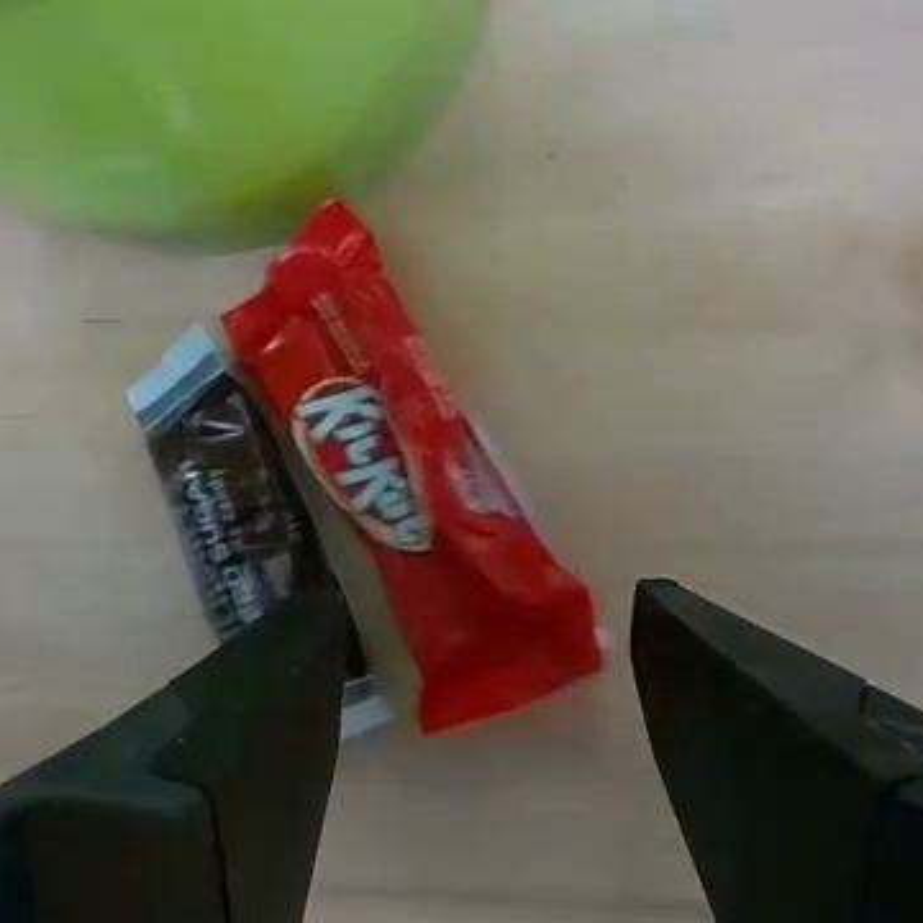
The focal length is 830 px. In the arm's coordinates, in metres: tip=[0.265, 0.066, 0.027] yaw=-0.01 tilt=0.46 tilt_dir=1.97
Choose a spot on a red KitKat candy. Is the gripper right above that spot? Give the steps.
Red KitKat candy: pixel (406, 501)
Where the gripper would land: (506, 600)
Offset right in the image ≈ -0.016 m
Offset up in the image ≈ 0.016 m
Image right, in the arm's axes = (cos(yaw), sin(yaw)) = (cos(-0.01), sin(-0.01)) = (1.000, -0.010)
Image up, in the arm's axes = (-sin(yaw), cos(yaw)) = (0.010, 1.000)
Move = offset right · image right + offset up · image up = -0.016 · (1.000, -0.010) + 0.016 · (0.010, 1.000) = (-0.016, 0.016) m
Goal = tip + move = (0.265, 0.066) + (-0.016, 0.016) = (0.249, 0.082) m
Length of the move = √((-0.016)² + 0.016²) = 0.023 m
Lined up (within 0.02 m)? 0.023 ≥ 0.02, so no
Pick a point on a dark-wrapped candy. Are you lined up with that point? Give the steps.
Dark-wrapped candy: pixel (229, 514)
Where the gripper would land: (506, 600)
Offset right in the image ≈ -0.051 m
Offset up in the image ≈ 0.013 m
Image right, in the arm's axes = (cos(yaw), sin(yaw)) = (cos(-0.01), sin(-0.01)) = (1.000, -0.010)
Image up, in the arm's axes = (-sin(yaw), cos(yaw)) = (0.010, 1.000)
Move = offset right · image right + offset up · image up = -0.051 · (1.000, -0.010) + 0.013 · (0.010, 1.000) = (-0.051, 0.014) m
Goal = tip + move = (0.265, 0.066) + (-0.051, 0.014) = (0.214, 0.080) m
Length of the move = √((-0.051)² + 0.014²) = 0.053 m
Lined up (within 0.02 m)? 0.053 ≥ 0.02, so no
